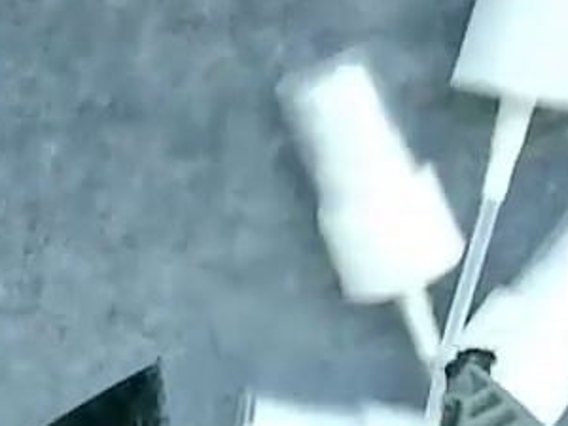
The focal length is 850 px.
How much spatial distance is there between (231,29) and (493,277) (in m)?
0.070

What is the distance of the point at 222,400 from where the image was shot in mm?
180

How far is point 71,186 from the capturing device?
16.6 centimetres

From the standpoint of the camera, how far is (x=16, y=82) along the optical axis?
0.160 meters

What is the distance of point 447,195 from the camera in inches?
6.64

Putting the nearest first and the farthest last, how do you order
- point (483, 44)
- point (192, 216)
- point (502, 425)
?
1. point (502, 425)
2. point (483, 44)
3. point (192, 216)

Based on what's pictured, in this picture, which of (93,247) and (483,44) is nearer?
(483,44)

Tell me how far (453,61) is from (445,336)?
0.053 metres

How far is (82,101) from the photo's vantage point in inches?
6.36

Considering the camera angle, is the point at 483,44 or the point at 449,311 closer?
the point at 483,44

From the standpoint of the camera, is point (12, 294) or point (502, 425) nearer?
point (502, 425)

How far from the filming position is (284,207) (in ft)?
0.552

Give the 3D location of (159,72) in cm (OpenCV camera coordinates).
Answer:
(-2.3, -2.6, 16.0)

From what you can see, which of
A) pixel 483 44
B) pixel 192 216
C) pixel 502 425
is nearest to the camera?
pixel 502 425

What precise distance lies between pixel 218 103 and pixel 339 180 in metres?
0.028

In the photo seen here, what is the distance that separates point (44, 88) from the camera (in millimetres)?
161

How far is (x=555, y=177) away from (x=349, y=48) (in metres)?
0.046

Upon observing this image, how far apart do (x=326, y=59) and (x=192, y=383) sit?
7.2 cm

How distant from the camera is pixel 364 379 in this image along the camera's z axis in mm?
179

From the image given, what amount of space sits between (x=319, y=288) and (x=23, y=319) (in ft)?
0.203

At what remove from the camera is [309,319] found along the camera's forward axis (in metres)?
0.175

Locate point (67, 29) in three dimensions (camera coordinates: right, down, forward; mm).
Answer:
(-40, -34, 158)

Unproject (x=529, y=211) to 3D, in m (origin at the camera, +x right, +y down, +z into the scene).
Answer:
(0.046, 0.000, 0.170)
